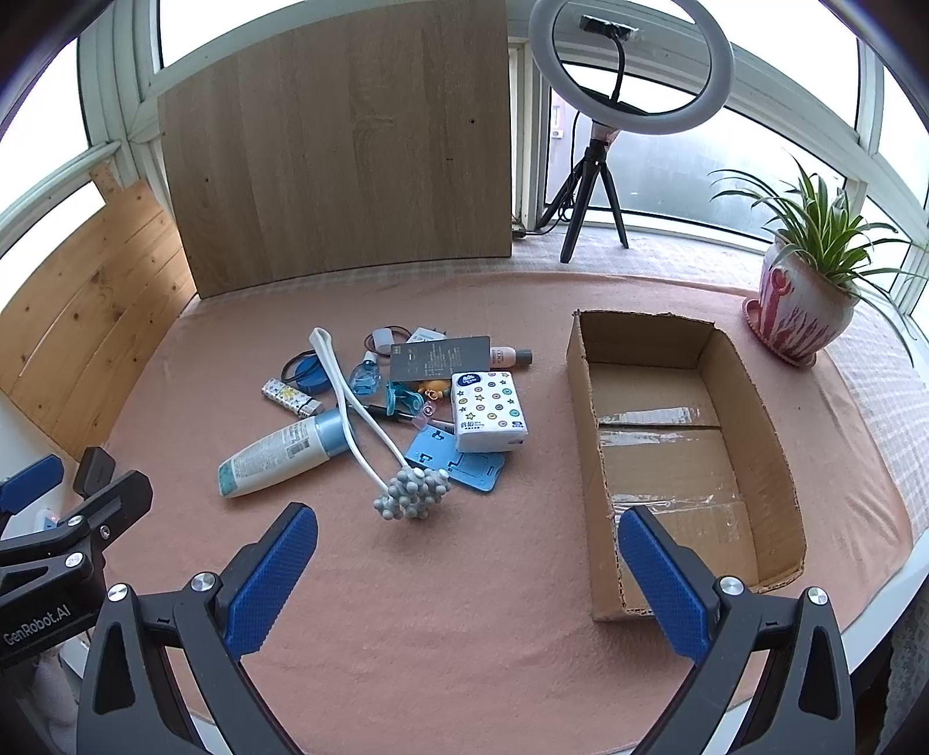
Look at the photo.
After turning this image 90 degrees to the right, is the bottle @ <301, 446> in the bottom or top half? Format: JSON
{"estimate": "top"}
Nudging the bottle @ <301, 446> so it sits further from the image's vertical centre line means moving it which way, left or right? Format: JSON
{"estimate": "left"}
